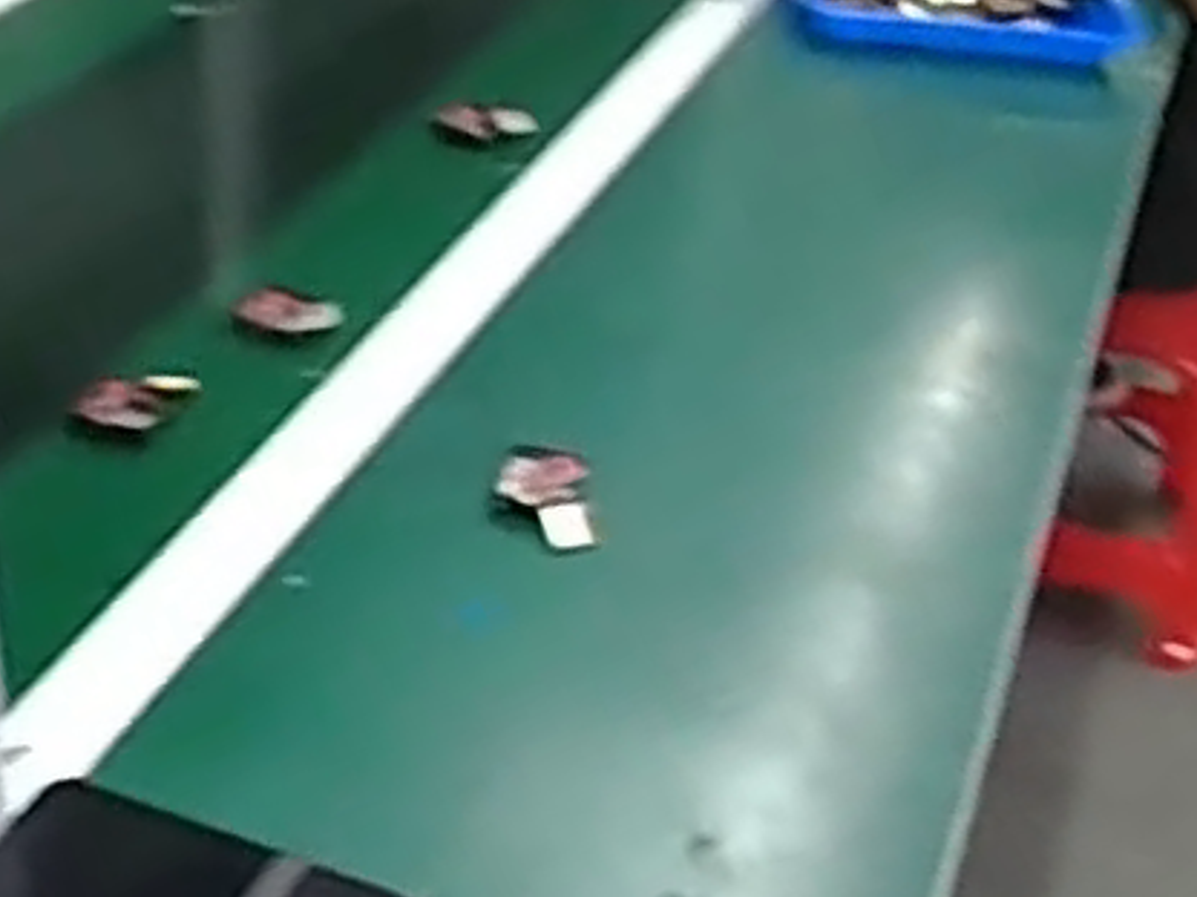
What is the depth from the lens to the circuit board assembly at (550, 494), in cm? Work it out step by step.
Edge pixels: (555, 448), (556, 554)
Actual size parallel to the image plane: about 4.7 cm
Size in the image = sqrt((556 - 555)^2 + (554 - 448)^2) = 106 px
Focal length: about 1790 px
Distance from the camera = focal length * actual size / size in the image = 1790 * 4.7 / 106 = 79.4 cm
